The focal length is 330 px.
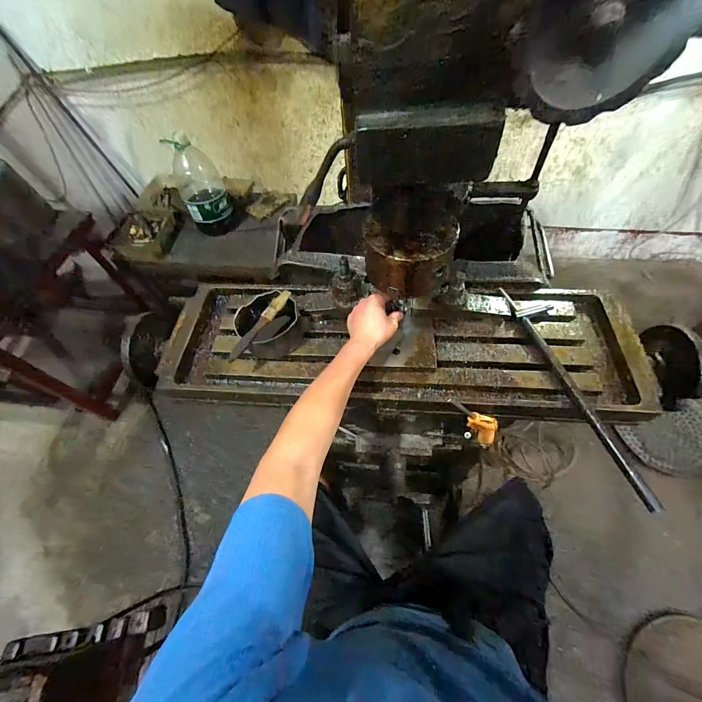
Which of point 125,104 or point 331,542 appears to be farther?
point 125,104

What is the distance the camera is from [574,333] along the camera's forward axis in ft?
1.851

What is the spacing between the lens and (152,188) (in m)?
1.531

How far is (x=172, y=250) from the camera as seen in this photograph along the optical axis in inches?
58.27

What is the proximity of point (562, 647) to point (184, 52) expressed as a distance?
99.03 inches

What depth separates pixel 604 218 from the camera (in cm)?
161.8

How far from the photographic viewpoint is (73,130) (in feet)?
5.036

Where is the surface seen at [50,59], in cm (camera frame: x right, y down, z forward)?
(-119.2, -115.7, 129.4)

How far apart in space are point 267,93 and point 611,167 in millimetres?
1497

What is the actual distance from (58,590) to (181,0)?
1989mm

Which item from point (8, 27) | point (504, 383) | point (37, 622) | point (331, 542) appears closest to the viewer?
point (504, 383)

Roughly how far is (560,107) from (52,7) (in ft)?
6.319

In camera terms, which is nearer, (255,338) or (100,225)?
(255,338)

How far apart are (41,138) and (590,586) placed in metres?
2.907

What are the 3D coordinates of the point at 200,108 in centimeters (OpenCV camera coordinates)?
(-65.6, -105.3, 141.8)

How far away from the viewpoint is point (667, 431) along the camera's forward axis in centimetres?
139.5

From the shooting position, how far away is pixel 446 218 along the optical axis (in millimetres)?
420

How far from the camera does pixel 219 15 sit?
3.650 ft

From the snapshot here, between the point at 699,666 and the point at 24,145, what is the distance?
3120mm

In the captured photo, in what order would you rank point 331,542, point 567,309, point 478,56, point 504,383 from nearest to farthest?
point 478,56, point 504,383, point 567,309, point 331,542

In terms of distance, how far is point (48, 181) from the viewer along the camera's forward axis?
160.5 centimetres

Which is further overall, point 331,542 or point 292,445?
point 331,542

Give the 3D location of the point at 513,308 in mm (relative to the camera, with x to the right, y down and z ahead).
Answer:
(287, -75, 577)
